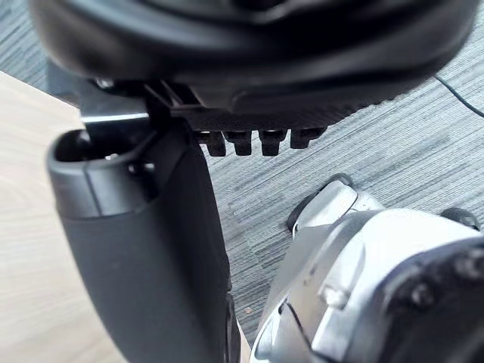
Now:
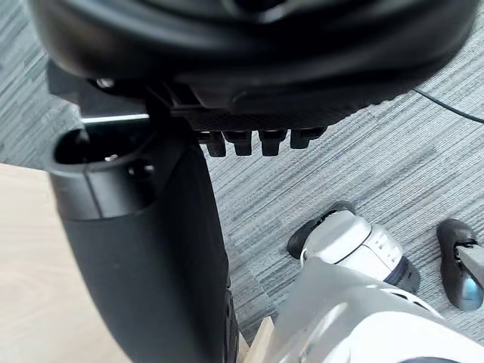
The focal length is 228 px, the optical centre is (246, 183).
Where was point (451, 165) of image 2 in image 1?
[462, 156]
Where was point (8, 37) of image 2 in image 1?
out of view
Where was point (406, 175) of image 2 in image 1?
[417, 160]
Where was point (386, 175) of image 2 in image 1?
[397, 159]
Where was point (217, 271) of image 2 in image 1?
on the gripper
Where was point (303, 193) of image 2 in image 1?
[310, 169]
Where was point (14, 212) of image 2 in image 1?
[14, 123]
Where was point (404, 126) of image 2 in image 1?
[421, 112]
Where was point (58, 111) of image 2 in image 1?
hidden
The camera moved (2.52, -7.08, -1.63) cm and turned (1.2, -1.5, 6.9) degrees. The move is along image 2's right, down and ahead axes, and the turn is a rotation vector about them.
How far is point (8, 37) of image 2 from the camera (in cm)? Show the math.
Match in image 1: out of view, so can't triangulate
Depth by eye: about 103.0 cm
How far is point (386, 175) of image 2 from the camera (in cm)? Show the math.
Match in image 1: (397, 159)
Lens distortion: small
With the camera's turn undone = (397, 159) rotated by (-1.2, 1.5, -6.9) degrees = (401, 145)
Shift in y = 145 - 175 = -30 px
Pixels from centre = 145 - 183 = -38 px
Depth = (focal length * move down - pixels from centre * move ahead) / shift = (228 * (-7.08) - (-38) * (-1.63)) / (-30) = (-1614.24 - 61.94) / (-30) = -1676.18 / (-30) = 55.9 cm
